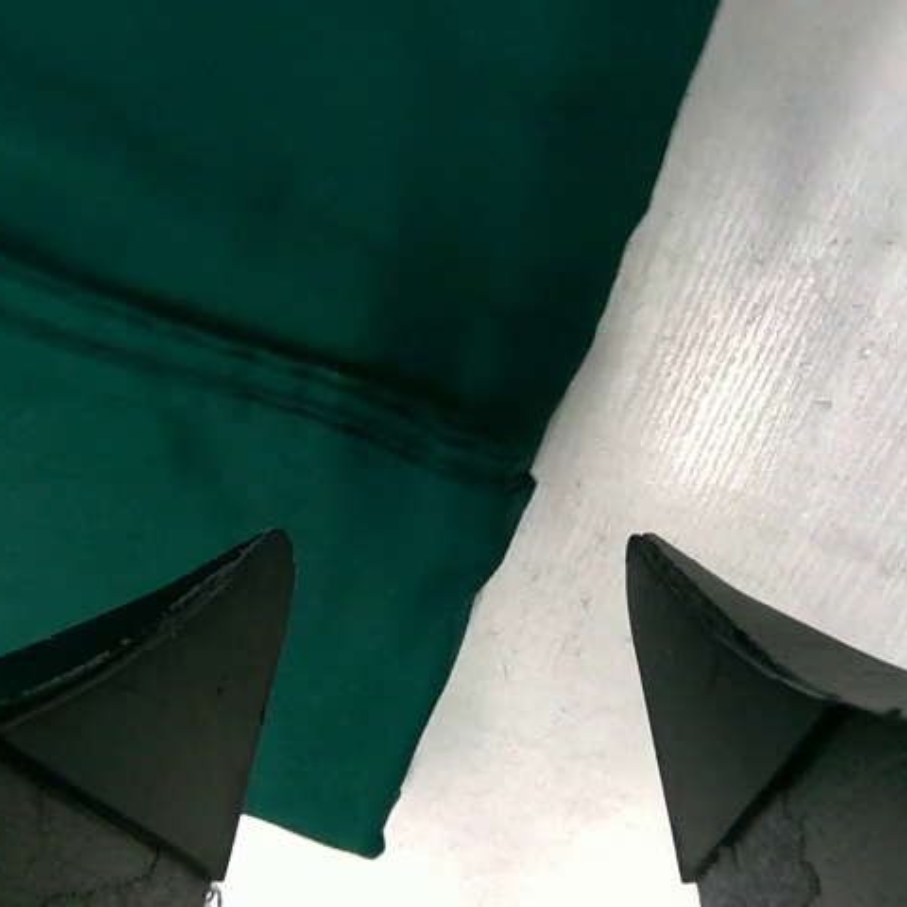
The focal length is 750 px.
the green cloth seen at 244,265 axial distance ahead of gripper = 0.084 m
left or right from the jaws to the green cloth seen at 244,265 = Left
